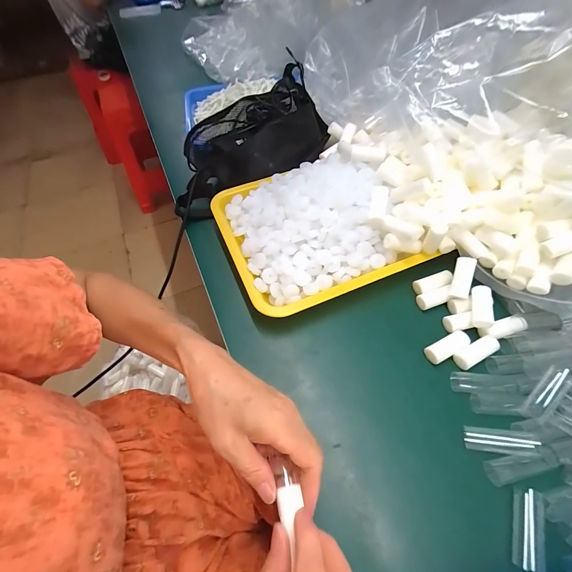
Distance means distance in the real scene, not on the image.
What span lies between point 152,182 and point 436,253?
1.555 meters

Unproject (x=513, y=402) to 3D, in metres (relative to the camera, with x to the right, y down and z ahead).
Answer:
(0.237, 0.122, 0.307)

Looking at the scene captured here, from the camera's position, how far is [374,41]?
0.624 metres

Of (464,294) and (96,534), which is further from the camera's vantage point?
(464,294)

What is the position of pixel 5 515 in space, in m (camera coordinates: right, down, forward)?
(-0.170, 0.139, 0.179)

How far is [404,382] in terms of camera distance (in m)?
0.332

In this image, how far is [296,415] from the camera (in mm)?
241

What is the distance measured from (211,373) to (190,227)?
32.2 cm

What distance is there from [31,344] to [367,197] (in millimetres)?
408

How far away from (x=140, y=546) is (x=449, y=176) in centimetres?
56.9

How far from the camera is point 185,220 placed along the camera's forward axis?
1.624ft

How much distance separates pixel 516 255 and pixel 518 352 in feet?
0.373

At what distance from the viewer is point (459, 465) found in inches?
11.30

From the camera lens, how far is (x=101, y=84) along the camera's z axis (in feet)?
4.787

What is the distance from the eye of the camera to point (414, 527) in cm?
26.4

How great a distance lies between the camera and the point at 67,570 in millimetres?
195

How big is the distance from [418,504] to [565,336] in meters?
0.233

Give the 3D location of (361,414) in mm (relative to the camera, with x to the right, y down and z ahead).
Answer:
(81, 138, 317)

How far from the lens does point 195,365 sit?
240 mm

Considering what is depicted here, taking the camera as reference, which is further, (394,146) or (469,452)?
(394,146)

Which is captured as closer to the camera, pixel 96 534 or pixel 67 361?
pixel 96 534

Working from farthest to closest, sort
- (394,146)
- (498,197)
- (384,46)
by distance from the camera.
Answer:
(384,46), (394,146), (498,197)

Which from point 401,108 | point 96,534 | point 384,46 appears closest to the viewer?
point 96,534
